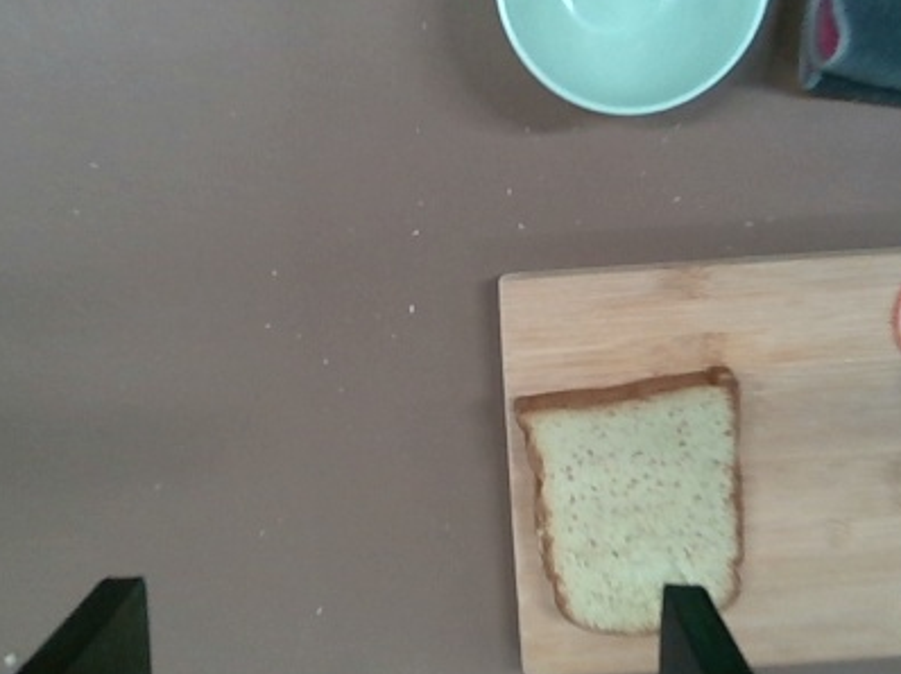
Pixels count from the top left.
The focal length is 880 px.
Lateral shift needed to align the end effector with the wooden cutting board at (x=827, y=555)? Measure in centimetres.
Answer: right: 21.3
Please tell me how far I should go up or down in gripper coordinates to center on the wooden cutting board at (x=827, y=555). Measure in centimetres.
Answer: down: 12.7
